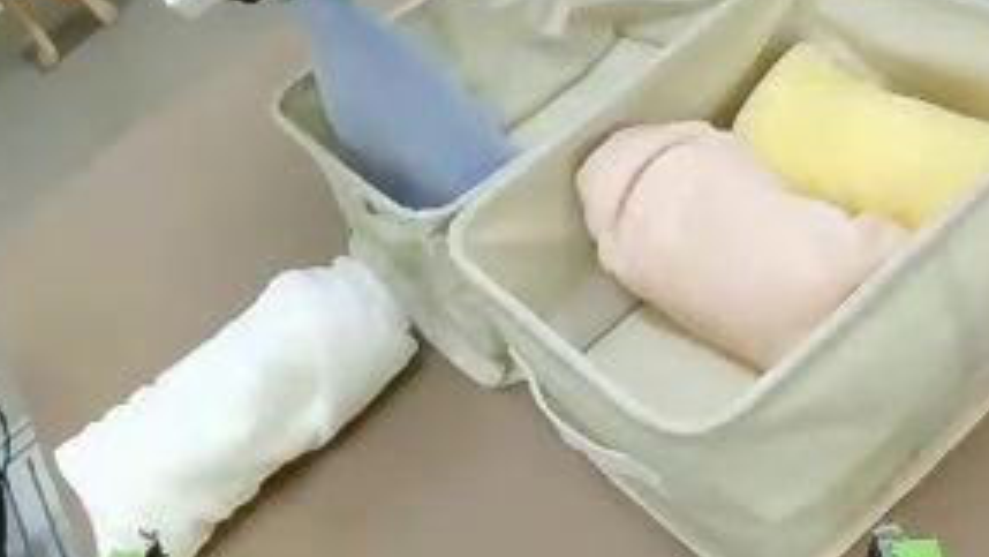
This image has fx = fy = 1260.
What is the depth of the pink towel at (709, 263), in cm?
66.6
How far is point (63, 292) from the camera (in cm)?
101.2
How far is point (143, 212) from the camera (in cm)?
104.6
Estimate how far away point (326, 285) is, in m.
0.740
